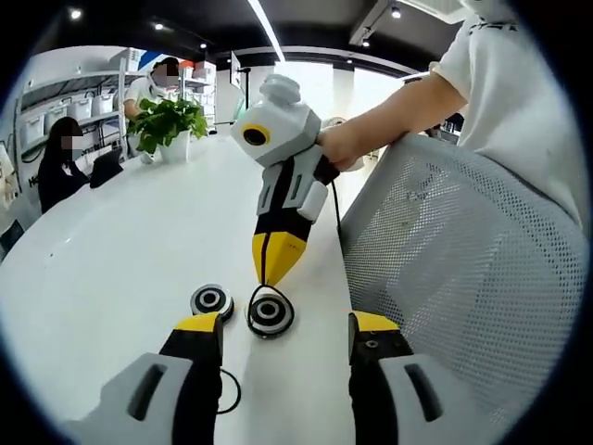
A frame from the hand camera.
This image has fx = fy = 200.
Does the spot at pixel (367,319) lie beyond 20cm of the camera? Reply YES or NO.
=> NO
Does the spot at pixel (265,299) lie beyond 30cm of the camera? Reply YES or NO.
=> NO
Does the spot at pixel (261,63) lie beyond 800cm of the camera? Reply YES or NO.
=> NO
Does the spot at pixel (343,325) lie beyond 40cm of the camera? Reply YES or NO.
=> NO
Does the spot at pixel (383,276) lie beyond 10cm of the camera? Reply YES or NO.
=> YES
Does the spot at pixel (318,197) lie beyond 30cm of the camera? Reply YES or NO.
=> NO
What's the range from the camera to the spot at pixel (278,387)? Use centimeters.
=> 11.6
